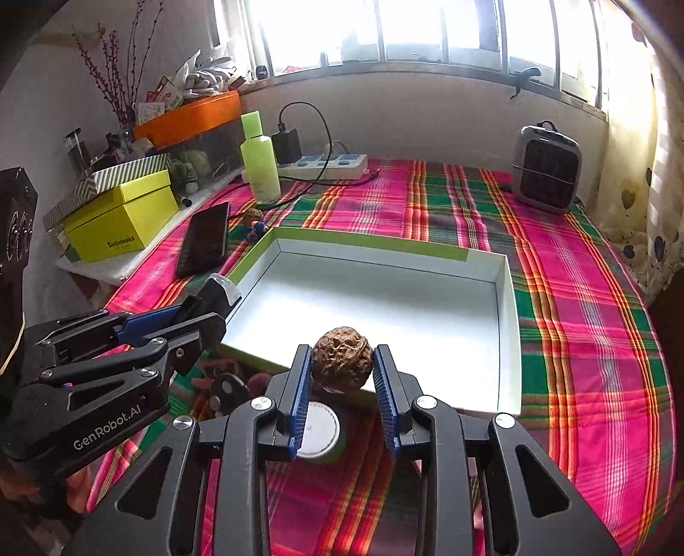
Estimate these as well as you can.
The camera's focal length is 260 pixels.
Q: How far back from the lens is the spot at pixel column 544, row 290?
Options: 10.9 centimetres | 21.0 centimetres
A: 21.0 centimetres
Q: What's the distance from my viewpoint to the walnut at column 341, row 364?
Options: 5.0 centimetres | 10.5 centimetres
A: 10.5 centimetres
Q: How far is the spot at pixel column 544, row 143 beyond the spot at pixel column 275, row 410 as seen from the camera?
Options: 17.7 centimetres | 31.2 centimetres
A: 17.7 centimetres
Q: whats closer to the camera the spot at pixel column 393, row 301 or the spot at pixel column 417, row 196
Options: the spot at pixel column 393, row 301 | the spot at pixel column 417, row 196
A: the spot at pixel column 393, row 301
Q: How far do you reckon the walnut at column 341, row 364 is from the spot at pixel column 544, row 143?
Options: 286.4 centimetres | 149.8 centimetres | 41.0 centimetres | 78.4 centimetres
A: 41.0 centimetres
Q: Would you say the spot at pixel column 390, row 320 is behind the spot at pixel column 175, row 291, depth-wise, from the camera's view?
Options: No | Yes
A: No
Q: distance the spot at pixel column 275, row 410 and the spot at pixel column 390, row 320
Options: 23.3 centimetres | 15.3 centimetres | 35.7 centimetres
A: 15.3 centimetres
